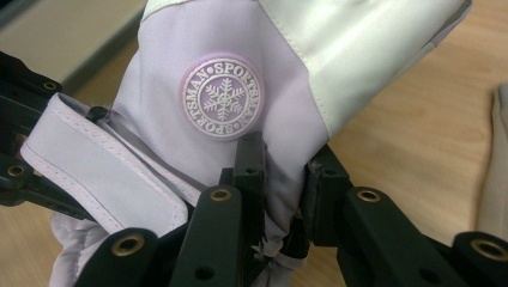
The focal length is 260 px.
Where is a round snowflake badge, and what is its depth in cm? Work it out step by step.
Position in the image: (221, 92)
Opposite edges: (222, 56), (222, 139)
Size in the image = 139 - 56 = 83 px
Real size: about 2.7 cm
Depth = focal length * real size / size in the image = 260 * 2.7 / 83 = 8.5 cm
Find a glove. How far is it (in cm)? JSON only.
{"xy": [270, 67], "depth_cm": 8.9}
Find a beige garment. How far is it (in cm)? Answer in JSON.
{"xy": [493, 214], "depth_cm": 16.4}
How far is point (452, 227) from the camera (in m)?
0.167
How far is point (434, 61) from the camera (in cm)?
22.7
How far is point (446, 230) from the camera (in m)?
0.167
